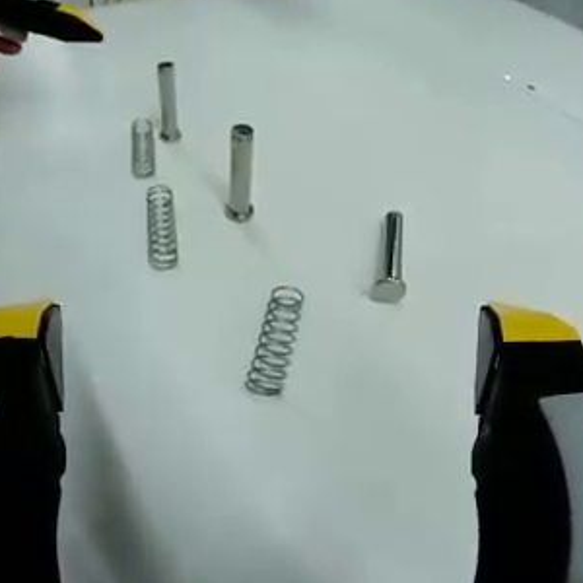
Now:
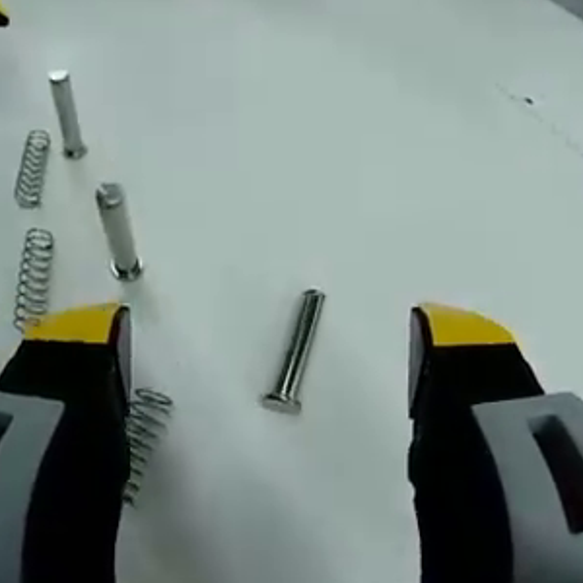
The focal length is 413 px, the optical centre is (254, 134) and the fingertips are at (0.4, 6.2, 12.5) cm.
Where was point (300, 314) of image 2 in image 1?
[387, 228]
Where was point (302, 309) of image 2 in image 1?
[387, 225]
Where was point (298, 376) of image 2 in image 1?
[398, 266]
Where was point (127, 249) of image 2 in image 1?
[245, 190]
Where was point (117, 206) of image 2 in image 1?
[247, 143]
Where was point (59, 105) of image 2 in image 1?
[162, 90]
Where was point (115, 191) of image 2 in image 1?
[247, 128]
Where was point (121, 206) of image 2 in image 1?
[251, 142]
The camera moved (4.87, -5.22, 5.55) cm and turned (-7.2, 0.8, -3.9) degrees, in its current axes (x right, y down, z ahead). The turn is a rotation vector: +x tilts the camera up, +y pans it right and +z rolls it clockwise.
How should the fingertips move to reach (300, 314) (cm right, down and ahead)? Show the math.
In image 1: (387, 228)
Lens distortion: significant, but it mostly cancels in the depth
Without the rotation = (387, 228) rotated by (7.2, -0.8, 3.9) degrees = (373, 183)
Shift in y = 183 - 314 = -131 px
Pixels from centre = 183 - 134 = 49 px
Depth = (focal length * move down - pixels from centre * move ahead) / shift = (413 * (-5.22) - 49 * 5.55) / (-131) = (-2155.86 - 271.95) / (-131) = -2427.81 / (-131) = 18.5 cm
Right of the camera: about 2.2 cm
Down from the camera: about 8.7 cm
From the fingertips = (right, down, depth) - fingertips = (2.2, 8.7, 18.5) - (0.4, 6.2, 12.5) = (1.8, 2.5, 6.0) cm
Between the fingers? no
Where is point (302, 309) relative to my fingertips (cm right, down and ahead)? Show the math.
In image 1: (387, 225)
Lens distortion: significant, but it mostly cancels in the depth
Without the rotation = (387, 225) rotated by (7.2, -0.8, 3.9) degrees = (373, 180)
Shift in y = 180 - 309 = -129 px
Pixels from centre = 180 - 134 = 46 px
Depth = (focal length * move down - pixels from centre * move ahead) / shift = (413 * (-5.22) - 46 * 5.55) / (-129) = (-2155.86 - 255.3) / (-129) = -2411.16 / (-129) = 18.7 cm
Right of the camera: about 2.3 cm
Down from the camera: about 8.6 cm
From the fingertips = (right, down, depth) - fingertips = (2.3, 8.6, 18.7) - (0.4, 6.2, 12.5) = (1.9, 2.4, 6.2) cm
Between the fingers? no
